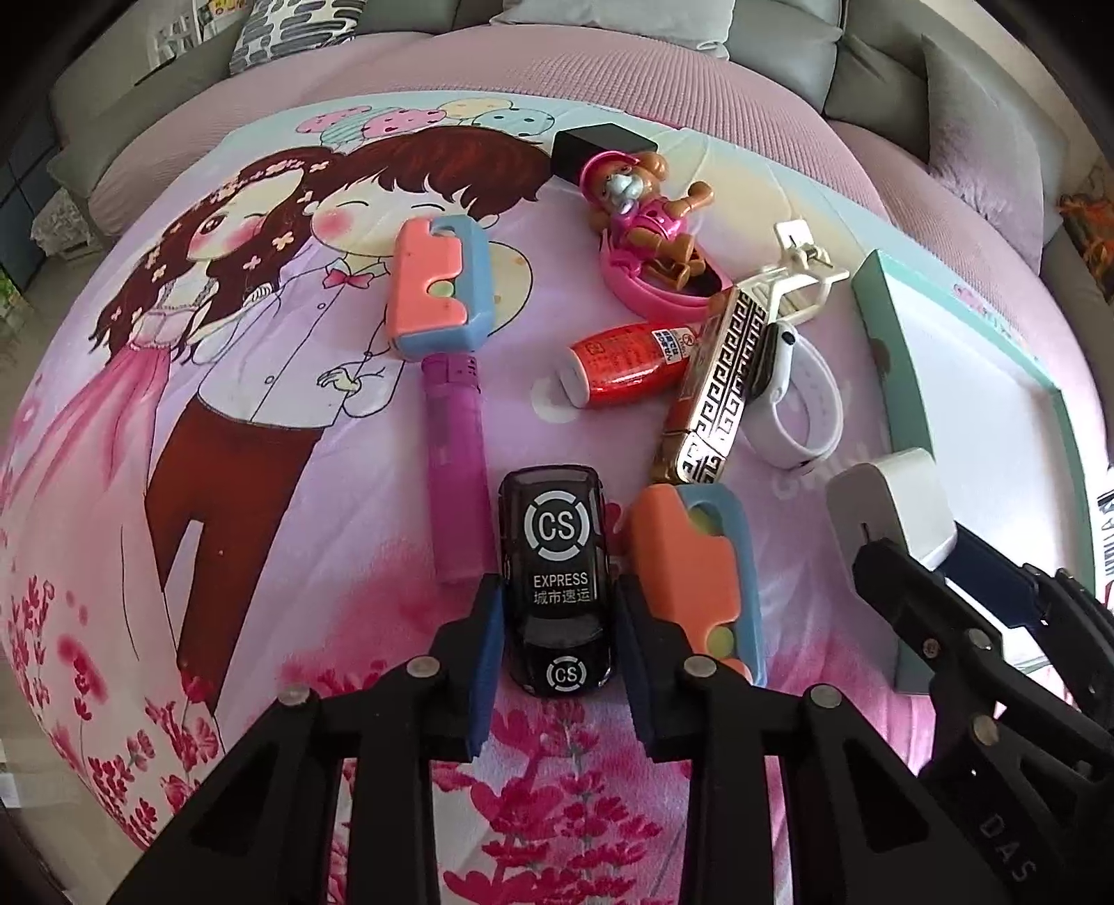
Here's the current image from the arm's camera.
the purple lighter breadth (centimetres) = 1.9
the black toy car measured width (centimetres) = 2.8
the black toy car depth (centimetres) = 11.8
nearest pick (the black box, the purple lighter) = purple lighter
